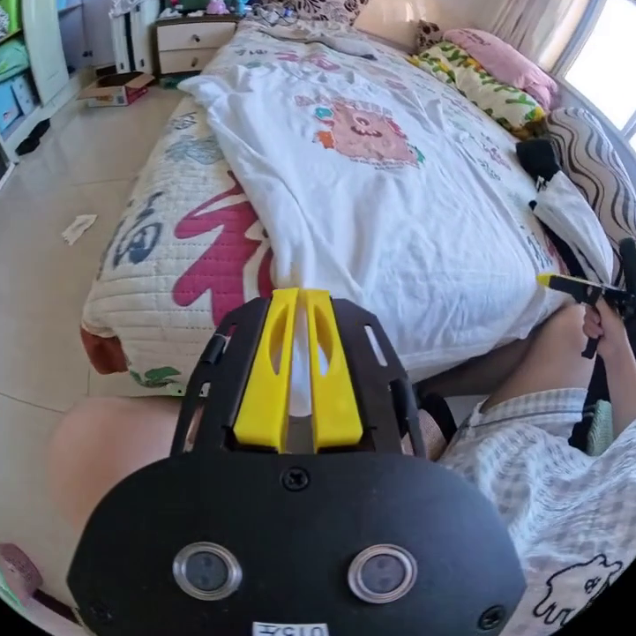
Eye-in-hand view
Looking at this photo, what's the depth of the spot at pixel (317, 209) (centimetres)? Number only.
22.5
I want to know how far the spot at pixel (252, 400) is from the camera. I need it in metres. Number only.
0.072
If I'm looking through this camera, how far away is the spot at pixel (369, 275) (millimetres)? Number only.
216
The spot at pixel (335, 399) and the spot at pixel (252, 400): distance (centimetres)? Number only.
2.5
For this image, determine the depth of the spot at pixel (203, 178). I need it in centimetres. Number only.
20.1
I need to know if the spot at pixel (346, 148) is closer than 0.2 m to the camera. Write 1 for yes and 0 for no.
0
